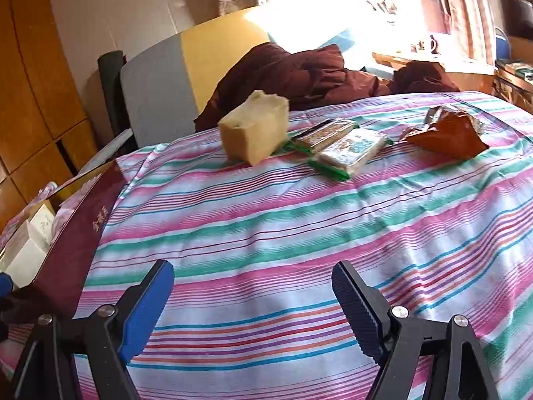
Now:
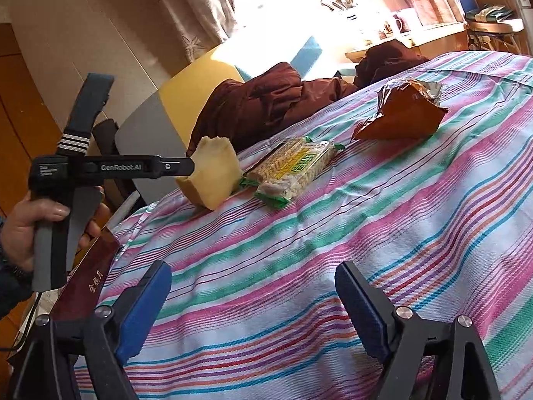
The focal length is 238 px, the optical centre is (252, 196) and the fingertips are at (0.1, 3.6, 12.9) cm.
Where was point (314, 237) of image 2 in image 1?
[383, 216]
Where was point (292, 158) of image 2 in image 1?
[347, 137]
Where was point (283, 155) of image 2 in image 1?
[334, 132]
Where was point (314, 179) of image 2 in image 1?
[367, 163]
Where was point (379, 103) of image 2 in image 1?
[430, 118]
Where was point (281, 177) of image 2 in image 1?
[340, 152]
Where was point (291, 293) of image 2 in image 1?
[373, 262]
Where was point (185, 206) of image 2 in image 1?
[212, 155]
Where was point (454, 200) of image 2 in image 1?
[488, 216]
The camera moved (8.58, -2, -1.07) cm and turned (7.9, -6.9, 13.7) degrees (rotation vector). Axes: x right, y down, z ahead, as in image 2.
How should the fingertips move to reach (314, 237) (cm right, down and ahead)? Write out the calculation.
Same point in image 1: (383, 216)
Lens distortion: too large to triangulate
Depth ≈ 17.1 cm
Right of the camera ≈ 4.6 cm
Down from the camera ≈ 3.1 cm
From the fingertips = (right, down, depth) - fingertips = (4.6, 3.1, 17.1) - (0.1, 3.6, 12.9) = (4.5, -0.5, 4.2) cm
Between the fingers? no
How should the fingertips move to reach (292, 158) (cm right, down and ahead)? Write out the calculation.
Same point in image 1: (347, 137)
Lens distortion: too large to triangulate
Depth ≈ 27.2 cm
Right of the camera ≈ 4.6 cm
Down from the camera ≈ -4.5 cm
From the fingertips = (right, down, depth) - fingertips = (4.6, -4.5, 27.2) - (0.1, 3.6, 12.9) = (4.5, -8.1, 14.3) cm
Between the fingers? no
